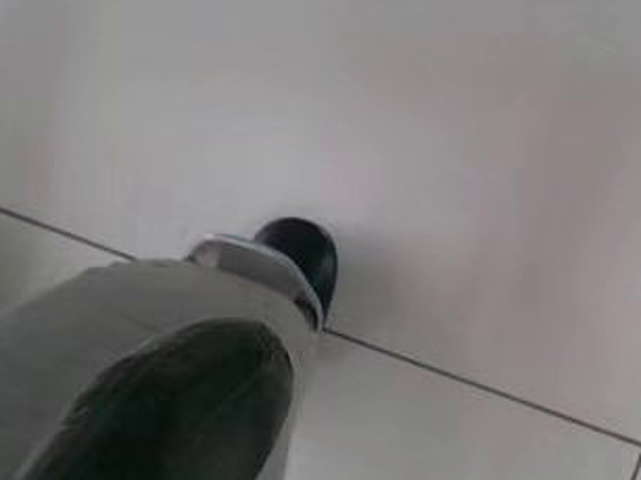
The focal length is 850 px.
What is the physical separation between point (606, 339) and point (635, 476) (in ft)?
0.357

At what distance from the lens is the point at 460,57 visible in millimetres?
616

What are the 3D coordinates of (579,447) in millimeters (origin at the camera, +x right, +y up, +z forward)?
(195, -157, 609)

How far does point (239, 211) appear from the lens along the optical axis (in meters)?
0.619

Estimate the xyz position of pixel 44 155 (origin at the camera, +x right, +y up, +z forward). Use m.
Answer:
(-0.189, 0.059, 0.624)

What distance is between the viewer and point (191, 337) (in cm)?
9.5

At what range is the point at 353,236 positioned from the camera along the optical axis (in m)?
0.620

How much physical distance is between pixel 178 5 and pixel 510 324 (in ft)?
1.090

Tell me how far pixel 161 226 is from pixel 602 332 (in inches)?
13.00

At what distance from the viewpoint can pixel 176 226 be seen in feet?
2.029

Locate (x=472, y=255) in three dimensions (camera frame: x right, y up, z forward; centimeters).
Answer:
(11.4, -1.1, 61.6)

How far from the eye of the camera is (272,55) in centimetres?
62.1

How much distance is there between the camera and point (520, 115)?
613mm

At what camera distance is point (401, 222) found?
0.619 m

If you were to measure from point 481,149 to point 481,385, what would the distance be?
176 mm

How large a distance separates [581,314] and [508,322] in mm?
56

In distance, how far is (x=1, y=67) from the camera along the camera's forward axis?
628 mm

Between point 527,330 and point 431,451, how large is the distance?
0.378 ft
